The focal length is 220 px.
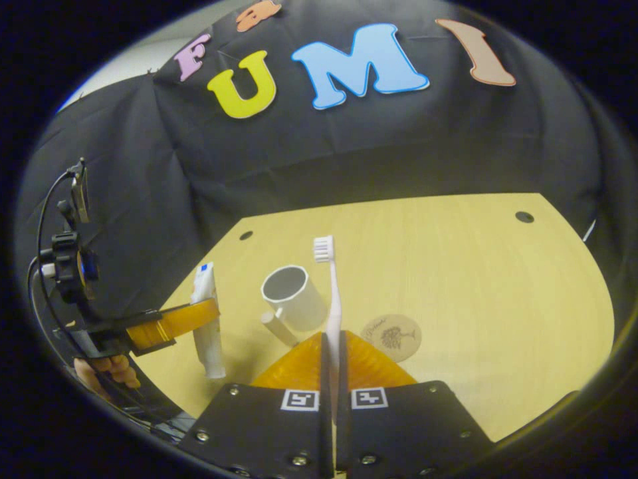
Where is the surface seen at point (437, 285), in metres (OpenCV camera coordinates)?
(0.232, 0.101, 0.371)

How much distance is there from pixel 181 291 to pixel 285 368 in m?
0.769

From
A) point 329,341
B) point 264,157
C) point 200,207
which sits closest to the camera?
point 329,341

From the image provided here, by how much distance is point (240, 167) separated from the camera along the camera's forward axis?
858 mm

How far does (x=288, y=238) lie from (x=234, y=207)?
20.74 inches

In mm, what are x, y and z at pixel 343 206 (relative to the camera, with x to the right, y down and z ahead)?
(92, -139, 792)

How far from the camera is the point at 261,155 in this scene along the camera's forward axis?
77.7cm

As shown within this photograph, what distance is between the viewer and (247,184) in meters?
0.922

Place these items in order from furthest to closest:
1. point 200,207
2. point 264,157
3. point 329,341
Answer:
point 200,207 → point 264,157 → point 329,341

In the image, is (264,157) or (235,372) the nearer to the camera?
(235,372)

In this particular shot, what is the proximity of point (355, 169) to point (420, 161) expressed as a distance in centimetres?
21.7

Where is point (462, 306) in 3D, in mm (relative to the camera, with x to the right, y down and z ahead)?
(254, 134, 304)

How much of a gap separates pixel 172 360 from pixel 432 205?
0.929 meters

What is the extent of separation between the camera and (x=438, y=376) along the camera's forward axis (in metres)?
0.220

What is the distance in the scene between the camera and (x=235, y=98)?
616 mm

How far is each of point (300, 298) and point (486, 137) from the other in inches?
26.12

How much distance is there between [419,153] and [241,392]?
685 mm

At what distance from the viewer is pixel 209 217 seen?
1.183 metres

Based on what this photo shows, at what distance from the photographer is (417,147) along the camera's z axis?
21.02 inches

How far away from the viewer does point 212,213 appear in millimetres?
1192

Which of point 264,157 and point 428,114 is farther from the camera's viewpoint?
point 264,157

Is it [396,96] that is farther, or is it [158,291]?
[158,291]

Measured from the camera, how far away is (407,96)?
0.428 meters
